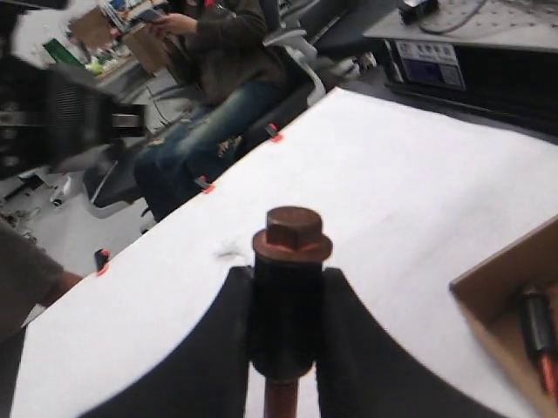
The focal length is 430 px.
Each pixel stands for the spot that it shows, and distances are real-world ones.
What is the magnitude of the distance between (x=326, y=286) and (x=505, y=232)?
292 mm

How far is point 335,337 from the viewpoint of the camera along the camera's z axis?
8.4cm

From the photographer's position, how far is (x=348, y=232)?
0.436m

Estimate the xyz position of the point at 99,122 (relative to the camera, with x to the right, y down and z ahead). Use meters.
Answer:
(-0.093, -0.034, 0.218)

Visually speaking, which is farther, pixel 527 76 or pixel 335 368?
pixel 527 76

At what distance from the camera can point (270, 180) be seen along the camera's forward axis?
59.7cm

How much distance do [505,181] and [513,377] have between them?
18.5 centimetres

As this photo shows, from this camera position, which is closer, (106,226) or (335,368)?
(335,368)

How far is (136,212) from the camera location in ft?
7.833

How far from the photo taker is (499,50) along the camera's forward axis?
0.468 metres

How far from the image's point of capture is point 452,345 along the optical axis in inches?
11.68

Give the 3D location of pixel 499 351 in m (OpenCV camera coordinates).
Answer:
(0.131, 0.098, 0.262)

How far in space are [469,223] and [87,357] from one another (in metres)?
0.437

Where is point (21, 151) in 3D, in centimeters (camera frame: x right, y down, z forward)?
(-12.5, -1.9, 20.6)

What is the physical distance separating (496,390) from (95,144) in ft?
0.890

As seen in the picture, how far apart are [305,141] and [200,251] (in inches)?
8.74

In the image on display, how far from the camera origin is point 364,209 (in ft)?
1.479

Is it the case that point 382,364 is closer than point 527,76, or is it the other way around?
point 382,364

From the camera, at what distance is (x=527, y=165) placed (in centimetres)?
38.7

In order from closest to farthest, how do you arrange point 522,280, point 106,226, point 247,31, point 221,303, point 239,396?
point 239,396 → point 221,303 → point 522,280 → point 247,31 → point 106,226

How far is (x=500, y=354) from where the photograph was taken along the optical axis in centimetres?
26.0

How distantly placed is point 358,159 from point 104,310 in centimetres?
37.8

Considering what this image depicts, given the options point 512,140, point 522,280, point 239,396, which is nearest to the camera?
point 239,396
